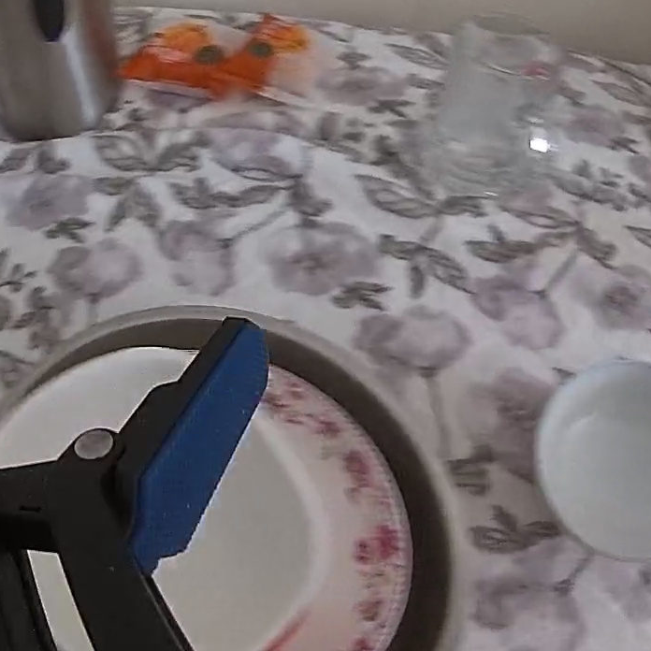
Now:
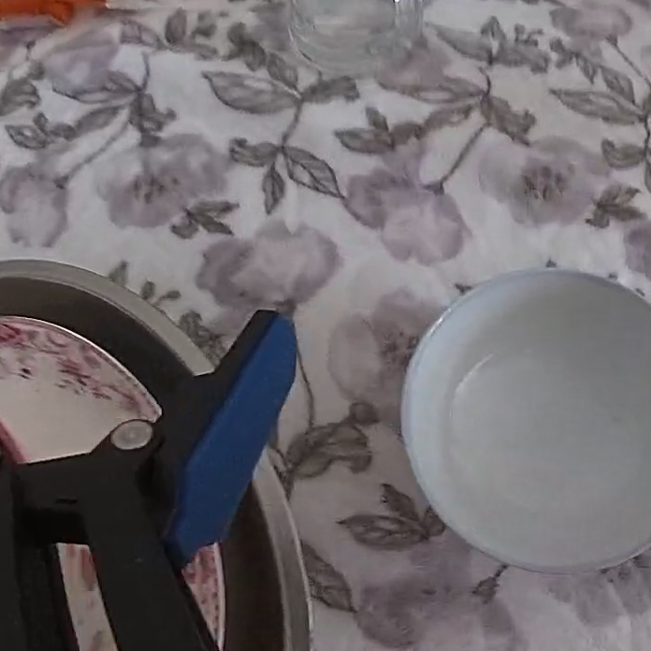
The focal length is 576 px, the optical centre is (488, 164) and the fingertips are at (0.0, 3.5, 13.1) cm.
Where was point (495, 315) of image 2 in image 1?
[595, 388]
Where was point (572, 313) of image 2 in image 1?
[646, 393]
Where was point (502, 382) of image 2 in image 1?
[599, 433]
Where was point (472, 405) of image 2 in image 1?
[580, 445]
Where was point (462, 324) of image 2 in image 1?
[575, 391]
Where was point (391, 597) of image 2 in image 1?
[494, 589]
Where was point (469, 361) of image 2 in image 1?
[578, 416]
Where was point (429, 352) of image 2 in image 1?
[555, 407]
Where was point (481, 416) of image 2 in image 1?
[585, 453]
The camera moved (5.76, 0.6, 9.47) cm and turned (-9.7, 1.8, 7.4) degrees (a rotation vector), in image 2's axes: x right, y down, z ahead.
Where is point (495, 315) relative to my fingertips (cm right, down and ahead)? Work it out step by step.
Match in image 1: (595, 388)
Lens distortion: too large to triangulate
Estimated depth ~ 21.5 cm
Right of the camera ~ 0.2 cm
Down from the camera ~ 5.8 cm
Offset = (right, down, depth) - fingertips = (0.2, 5.8, 21.5) - (0.0, 3.5, 13.1) = (0.2, 2.3, 8.4) cm
Between the fingers? no
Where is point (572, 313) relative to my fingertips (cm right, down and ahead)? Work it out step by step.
Match in image 1: (646, 393)
Lens distortion: too large to triangulate
Estimated depth ~ 22.2 cm
Right of the camera ~ 3.3 cm
Down from the camera ~ 5.9 cm
Offset = (right, down, depth) - fingertips = (3.3, 5.9, 22.2) - (0.0, 3.5, 13.1) = (3.3, 2.4, 9.1) cm
Between the fingers? no
